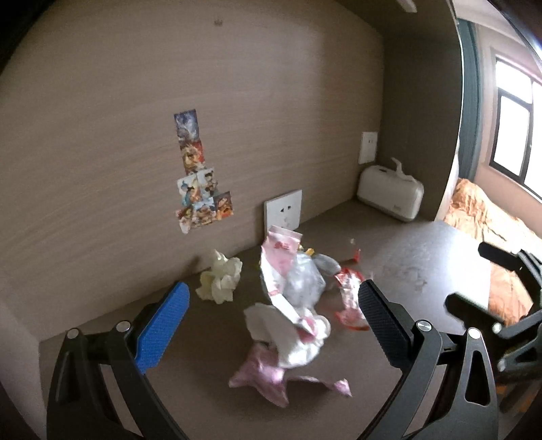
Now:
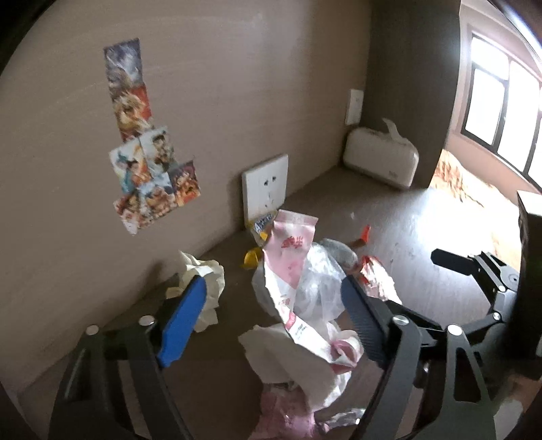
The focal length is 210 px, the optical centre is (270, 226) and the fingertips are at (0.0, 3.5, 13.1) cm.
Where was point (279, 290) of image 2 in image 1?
[272, 276]
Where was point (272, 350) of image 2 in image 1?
[264, 320]
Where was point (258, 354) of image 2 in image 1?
[254, 321]
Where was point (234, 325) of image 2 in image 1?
[242, 303]
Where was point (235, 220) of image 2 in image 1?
[257, 236]
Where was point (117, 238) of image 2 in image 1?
[173, 234]
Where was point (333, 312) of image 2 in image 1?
[311, 300]
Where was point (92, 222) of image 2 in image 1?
[160, 221]
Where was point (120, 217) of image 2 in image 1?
[178, 221]
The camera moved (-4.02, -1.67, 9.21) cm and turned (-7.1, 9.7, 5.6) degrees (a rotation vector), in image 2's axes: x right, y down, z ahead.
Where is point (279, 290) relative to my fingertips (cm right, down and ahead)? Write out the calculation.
Same point in image 1: (272, 276)
Lens distortion: small
With the camera's turn undone = (272, 276) rotated by (7.1, -9.7, -5.6) degrees = (240, 251)
Parallax in x = 240 - 279 = -39 px
Pixels from centre = 240 - 270 = -30 px
Depth = (focal length × move right - pixels from centre × move ahead) / parallax = (210 × (-4.02) - (-30) × 9.21) / (-39) = (-844.2 - (-276.3)) / (-39) = -567.9 / (-39) = 14.6 cm
Right of the camera ≈ 0.6 cm
Down from the camera ≈ 4.6 cm
Offset = (right, down, depth) - fingertips = (0.6, 4.6, 14.6) - (0.0, 3.5, 13.1) = (0.6, 1.1, 1.5) cm
If I closed now, would that point be between the fingertips? maybe
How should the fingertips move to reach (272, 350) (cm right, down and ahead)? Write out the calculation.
Same point in image 1: (264, 320)
Lens distortion: too large to triangulate
Depth ≈ 13.9 cm
Right of the camera ≈ 0.1 cm
Down from the camera ≈ 9.3 cm
Offset = (right, down, depth) - fingertips = (0.1, 9.3, 13.9) - (0.0, 3.5, 13.1) = (0.1, 5.8, 0.8) cm
If I closed now, would that point be between the fingertips? no
